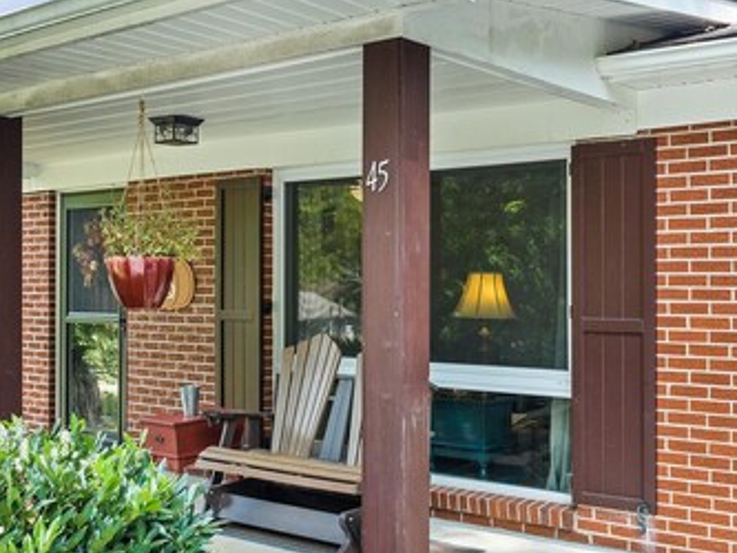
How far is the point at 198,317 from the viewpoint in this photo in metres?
7.00

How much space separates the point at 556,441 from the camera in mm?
5155

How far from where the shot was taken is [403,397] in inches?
131

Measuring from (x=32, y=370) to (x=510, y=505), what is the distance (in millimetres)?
4597

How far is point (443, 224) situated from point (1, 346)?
235 centimetres

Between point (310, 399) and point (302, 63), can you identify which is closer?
point (302, 63)

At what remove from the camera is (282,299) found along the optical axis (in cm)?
648

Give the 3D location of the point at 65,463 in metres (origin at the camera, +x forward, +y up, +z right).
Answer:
(3.30, -0.59, -0.96)

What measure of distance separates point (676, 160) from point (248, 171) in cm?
297

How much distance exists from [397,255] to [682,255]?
189 centimetres

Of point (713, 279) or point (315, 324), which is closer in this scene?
point (713, 279)

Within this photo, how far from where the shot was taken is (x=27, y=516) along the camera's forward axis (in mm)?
2976

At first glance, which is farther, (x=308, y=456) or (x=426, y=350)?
(x=308, y=456)

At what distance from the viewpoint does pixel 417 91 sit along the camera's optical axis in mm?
3326

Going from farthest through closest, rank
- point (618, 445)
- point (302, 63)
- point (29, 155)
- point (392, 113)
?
point (29, 155)
point (618, 445)
point (302, 63)
point (392, 113)

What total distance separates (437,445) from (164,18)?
3087 millimetres

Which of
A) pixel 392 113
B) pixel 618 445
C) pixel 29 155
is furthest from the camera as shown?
pixel 29 155

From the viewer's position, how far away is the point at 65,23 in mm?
3713

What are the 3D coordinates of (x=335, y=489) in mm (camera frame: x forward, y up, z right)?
(4627, -964, -147)

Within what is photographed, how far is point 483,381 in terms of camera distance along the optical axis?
17.7 feet

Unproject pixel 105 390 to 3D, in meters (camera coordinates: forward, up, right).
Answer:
(7.82, -0.86, -1.99)

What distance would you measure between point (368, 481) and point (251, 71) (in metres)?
1.66

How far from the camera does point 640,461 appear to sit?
4768mm
